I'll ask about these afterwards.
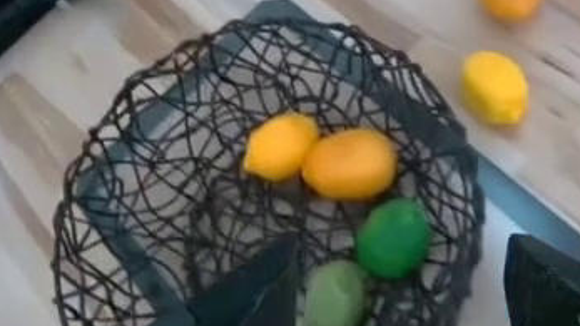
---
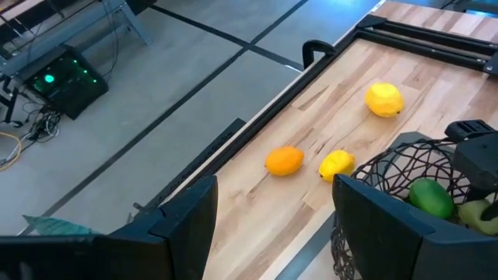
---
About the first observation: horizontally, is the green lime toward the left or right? right
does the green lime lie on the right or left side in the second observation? right
